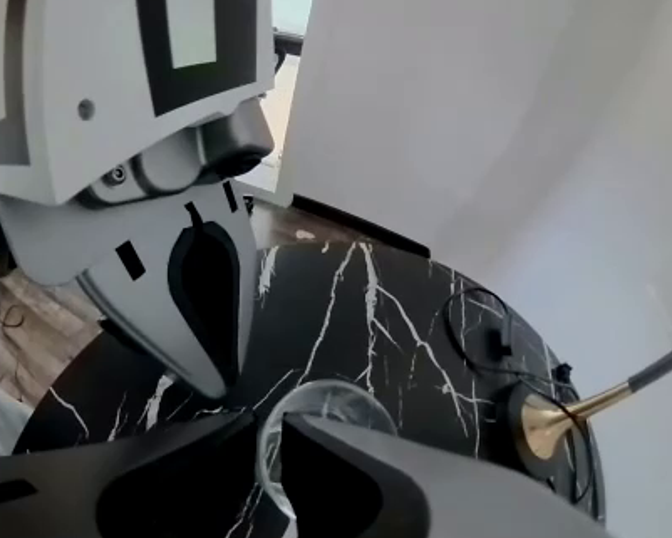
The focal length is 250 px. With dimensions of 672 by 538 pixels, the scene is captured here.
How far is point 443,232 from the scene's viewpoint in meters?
1.566

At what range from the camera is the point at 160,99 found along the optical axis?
48 mm

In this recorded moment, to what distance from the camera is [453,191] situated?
1.381 meters

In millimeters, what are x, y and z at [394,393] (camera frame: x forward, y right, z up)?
(251, 65, -127)

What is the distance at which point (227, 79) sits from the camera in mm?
72

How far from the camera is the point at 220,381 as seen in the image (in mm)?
118

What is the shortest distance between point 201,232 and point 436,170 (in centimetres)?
144.6

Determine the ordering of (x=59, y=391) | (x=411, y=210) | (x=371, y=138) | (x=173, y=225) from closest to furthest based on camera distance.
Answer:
1. (x=173, y=225)
2. (x=59, y=391)
3. (x=371, y=138)
4. (x=411, y=210)

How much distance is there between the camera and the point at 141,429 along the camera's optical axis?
14.3 cm

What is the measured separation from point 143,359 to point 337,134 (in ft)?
4.540

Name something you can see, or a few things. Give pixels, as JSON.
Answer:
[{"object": "clear cup", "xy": [329, 408]}]

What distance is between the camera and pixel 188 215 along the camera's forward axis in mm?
102

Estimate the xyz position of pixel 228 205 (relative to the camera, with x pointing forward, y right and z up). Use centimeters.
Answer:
(12.3, -5.5, 3.5)

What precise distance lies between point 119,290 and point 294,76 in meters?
1.648

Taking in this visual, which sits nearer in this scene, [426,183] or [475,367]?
[475,367]

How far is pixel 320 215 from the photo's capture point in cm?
162.7

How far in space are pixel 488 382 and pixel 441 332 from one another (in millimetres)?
92

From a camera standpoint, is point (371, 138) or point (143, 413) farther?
point (371, 138)
